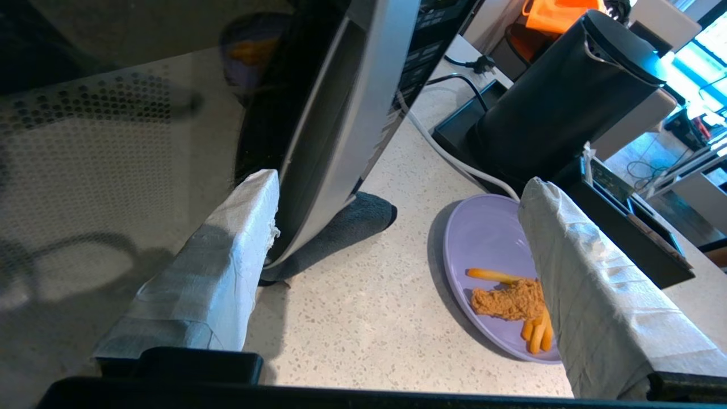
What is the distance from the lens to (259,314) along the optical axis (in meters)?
0.29

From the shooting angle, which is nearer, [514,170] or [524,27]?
[514,170]

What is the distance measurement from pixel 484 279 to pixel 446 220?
8.0cm

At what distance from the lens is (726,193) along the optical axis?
1.87 meters

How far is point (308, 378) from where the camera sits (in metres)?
0.28

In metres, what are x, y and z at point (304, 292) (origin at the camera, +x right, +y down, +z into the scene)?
(-0.052, 0.076, 0.321)

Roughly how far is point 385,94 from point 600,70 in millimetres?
340

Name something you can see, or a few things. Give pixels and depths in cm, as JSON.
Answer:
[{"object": "curved silver handle", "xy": [335, 130], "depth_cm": 14.3}, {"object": "black kettle", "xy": [556, 107], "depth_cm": 41.9}]

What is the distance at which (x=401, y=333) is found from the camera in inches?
13.08

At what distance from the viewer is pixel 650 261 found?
0.42 metres

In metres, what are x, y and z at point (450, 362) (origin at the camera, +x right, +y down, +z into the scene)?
(0.079, 0.144, 0.334)

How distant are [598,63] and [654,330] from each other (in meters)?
0.39

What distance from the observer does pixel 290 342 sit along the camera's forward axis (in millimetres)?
292

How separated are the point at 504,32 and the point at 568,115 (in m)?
1.39

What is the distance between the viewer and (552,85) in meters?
0.41

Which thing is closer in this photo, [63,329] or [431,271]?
[63,329]

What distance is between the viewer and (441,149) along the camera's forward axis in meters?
0.49
